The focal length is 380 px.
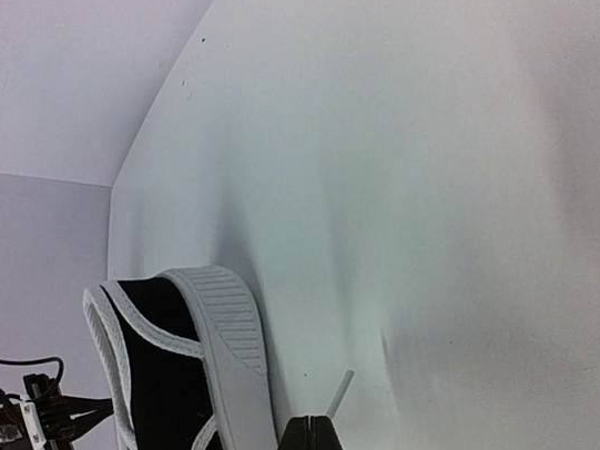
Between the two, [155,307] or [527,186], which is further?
[155,307]

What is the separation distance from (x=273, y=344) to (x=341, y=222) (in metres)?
0.08

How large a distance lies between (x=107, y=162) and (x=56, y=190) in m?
0.14

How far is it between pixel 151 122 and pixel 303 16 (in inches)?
14.59

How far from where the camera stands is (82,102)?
1.613ft

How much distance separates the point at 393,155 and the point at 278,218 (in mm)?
78

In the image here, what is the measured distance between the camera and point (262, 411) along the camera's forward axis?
0.543 feet

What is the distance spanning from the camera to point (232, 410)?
15.8cm

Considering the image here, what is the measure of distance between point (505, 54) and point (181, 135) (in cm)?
32.2

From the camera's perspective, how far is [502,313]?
9.7cm

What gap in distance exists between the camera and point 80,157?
63.1 centimetres

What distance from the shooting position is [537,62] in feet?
0.30

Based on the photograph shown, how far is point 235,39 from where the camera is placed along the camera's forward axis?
0.920 feet

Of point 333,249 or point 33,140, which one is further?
point 33,140

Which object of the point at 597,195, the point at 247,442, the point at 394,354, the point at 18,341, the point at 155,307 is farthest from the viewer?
the point at 18,341

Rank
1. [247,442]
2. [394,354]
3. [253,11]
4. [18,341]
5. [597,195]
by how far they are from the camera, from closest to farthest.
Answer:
[597,195]
[394,354]
[247,442]
[253,11]
[18,341]

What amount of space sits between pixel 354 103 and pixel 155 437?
0.559ft

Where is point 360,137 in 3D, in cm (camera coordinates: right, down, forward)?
(2.5, -3.6, 15.5)

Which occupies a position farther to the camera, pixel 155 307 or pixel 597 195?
pixel 155 307

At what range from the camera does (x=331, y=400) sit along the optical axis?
0.496 feet

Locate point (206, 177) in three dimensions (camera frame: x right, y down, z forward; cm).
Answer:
(-7.2, -3.7, 29.0)

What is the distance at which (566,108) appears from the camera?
0.09m

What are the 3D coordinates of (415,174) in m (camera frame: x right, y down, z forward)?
(0.041, -0.018, 0.130)
